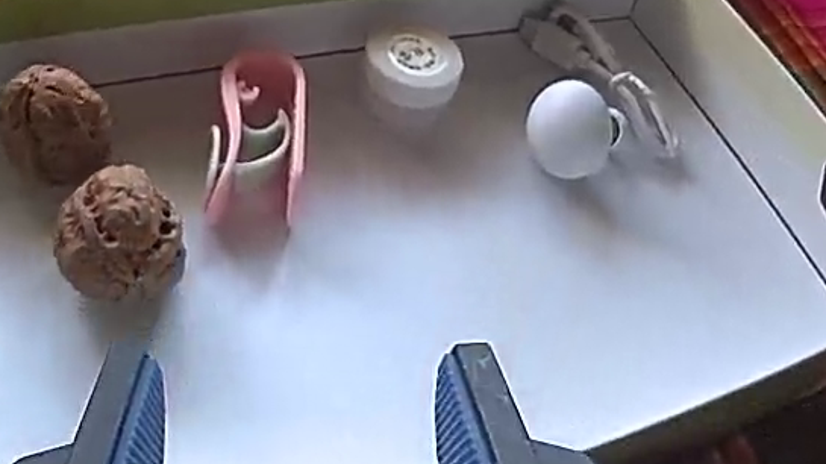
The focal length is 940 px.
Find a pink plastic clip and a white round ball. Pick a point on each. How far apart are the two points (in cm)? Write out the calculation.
Pink plastic clip: pixel (258, 140), depth: about 22.9 cm
White round ball: pixel (569, 126), depth: about 23.8 cm
Offset in the image plane: about 8.1 cm
Depth offset = 23.8 - 22.9 = 0.9 cm
Straight-line distance = sqrt(offset in the image plane^2 + depth offset^2) = sqrt(8.1^2 + 0.9^2) = 8.1 cm
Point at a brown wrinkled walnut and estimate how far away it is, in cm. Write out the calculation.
Location: (123, 237)
Opposite edges: (118, 166), (118, 299)
Span in pixels = 299 - 166 = 133 px
Actual span: about 2.8 cm
Depth = focal length * actual span / span in pixels = 940 * 2.8 / 133 = 19.8 cm
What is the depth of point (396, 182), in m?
0.241
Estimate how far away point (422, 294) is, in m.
0.218
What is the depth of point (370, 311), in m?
0.213
